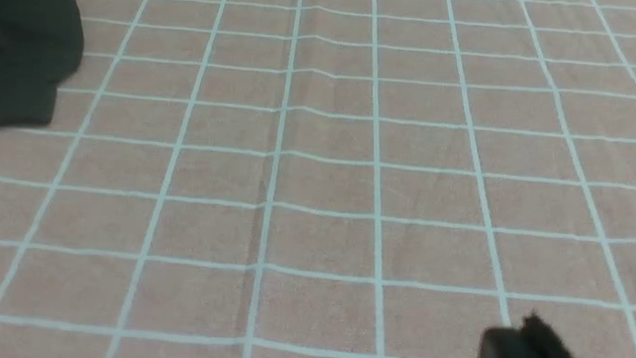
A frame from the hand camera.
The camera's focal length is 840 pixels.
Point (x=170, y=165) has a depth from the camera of 39.2 centimeters.
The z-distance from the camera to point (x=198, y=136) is 41.3 centimeters.
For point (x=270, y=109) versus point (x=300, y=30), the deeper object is point (x=300, y=30).
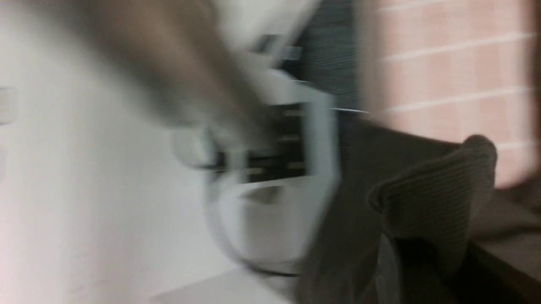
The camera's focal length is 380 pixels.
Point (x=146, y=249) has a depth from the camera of 40.7 centimeters.
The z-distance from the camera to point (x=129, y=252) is 40.9 centimeters.
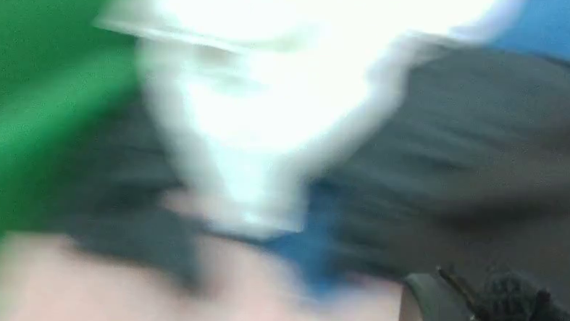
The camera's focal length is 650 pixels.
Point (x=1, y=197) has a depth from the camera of 56.2 centimeters.
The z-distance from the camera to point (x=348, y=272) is 45.2 centimeters.
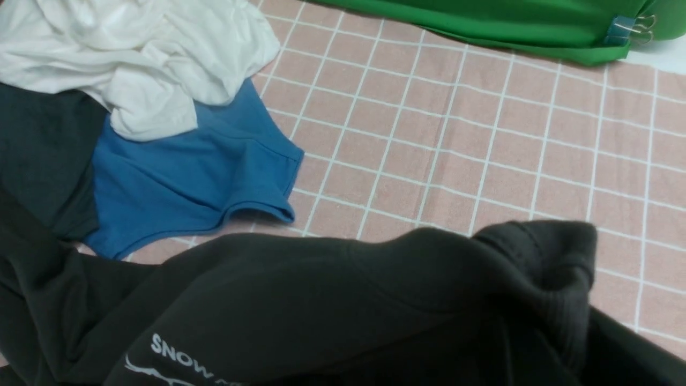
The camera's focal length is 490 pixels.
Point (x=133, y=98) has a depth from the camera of 50.2 centimeters.
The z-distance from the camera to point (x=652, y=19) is 45.7 centimeters.
